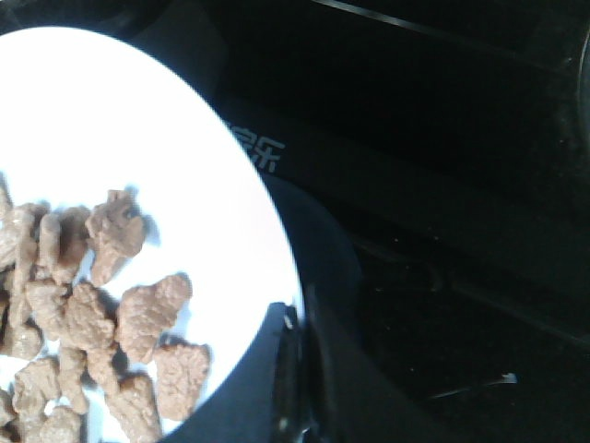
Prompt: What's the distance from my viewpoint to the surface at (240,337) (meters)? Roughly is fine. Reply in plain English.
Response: The z-distance from the camera to the surface at (240,337) is 0.13 meters.

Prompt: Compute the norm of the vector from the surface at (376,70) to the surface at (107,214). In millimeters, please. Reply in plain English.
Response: The segment joining the surface at (376,70) and the surface at (107,214) has a length of 131 millimeters.

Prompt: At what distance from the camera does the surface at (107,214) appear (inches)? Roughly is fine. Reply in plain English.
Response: The surface at (107,214) sits 6 inches from the camera.

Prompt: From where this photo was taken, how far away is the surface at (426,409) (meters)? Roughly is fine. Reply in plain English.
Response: The estimated depth of the surface at (426,409) from the camera is 0.18 meters.

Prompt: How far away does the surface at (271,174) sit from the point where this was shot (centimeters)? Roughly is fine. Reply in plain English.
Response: The depth of the surface at (271,174) is 21 centimeters.

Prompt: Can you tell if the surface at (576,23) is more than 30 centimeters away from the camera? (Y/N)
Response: N

